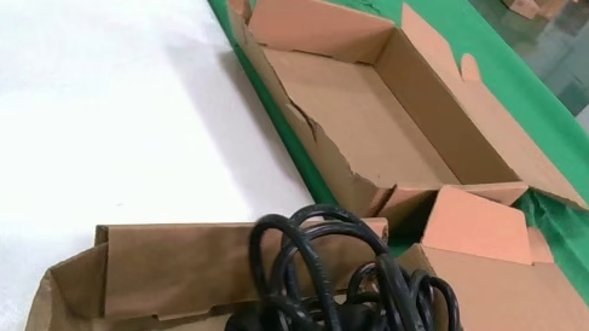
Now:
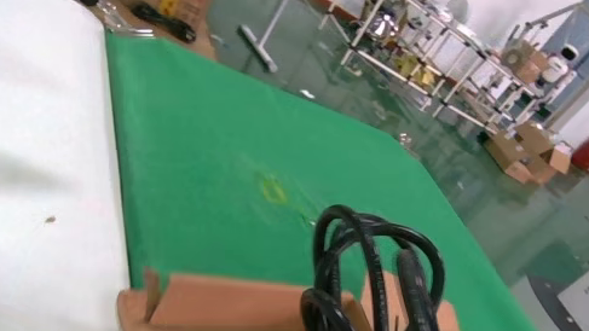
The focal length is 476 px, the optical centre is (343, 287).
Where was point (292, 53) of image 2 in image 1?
out of view
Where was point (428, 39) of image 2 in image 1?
out of view
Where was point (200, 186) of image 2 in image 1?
out of view
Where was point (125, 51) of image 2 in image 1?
out of view
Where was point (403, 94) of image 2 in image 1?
out of view
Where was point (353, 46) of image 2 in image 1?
out of view
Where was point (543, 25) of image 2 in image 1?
out of view
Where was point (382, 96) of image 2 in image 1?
out of view
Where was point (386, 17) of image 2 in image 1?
out of view
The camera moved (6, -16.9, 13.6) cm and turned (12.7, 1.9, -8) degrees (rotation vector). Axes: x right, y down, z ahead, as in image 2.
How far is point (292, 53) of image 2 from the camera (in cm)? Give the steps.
In image 1: out of view, so can't triangulate
Depth ~ 355.5 cm
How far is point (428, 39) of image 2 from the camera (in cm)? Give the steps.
In image 1: out of view, so can't triangulate
Depth ~ 428.9 cm
